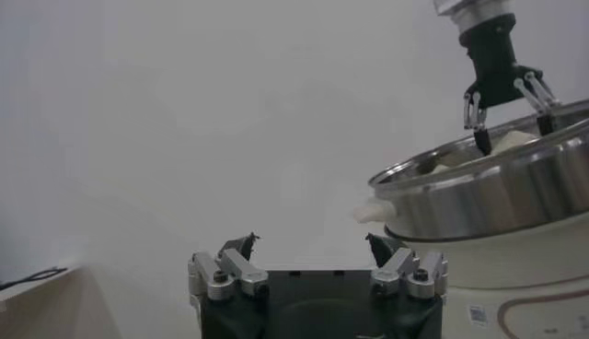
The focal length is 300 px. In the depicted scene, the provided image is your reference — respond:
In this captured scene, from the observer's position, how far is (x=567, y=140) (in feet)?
0.813

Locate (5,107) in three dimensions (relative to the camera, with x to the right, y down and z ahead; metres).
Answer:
(-0.594, -0.129, 0.613)

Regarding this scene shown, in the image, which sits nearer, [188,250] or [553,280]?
[553,280]

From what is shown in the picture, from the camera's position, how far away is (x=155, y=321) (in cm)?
66.4

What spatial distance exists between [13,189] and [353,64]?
0.778 m

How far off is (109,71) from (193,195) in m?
0.312

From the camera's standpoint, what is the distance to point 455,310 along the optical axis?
1.039ft

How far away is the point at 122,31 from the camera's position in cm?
62.7

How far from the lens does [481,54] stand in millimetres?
399

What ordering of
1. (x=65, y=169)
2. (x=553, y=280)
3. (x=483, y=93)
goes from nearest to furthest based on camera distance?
(x=553, y=280)
(x=483, y=93)
(x=65, y=169)

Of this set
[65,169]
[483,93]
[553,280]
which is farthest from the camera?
[65,169]

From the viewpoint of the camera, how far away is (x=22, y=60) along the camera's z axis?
2.001 feet

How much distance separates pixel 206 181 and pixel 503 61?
564mm

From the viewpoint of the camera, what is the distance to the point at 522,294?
274 millimetres

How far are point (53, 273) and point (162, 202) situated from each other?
0.788 feet

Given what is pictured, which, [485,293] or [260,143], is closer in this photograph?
[485,293]

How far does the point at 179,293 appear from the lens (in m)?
0.665

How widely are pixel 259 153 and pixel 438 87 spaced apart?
0.452 m

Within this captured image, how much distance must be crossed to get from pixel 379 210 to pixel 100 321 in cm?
66.4

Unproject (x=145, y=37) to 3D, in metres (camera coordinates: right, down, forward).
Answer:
(-0.317, -0.281, 0.633)

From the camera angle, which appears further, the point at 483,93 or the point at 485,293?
the point at 483,93

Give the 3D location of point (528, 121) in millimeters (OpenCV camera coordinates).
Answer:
(344, -73, 442)

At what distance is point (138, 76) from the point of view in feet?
2.087
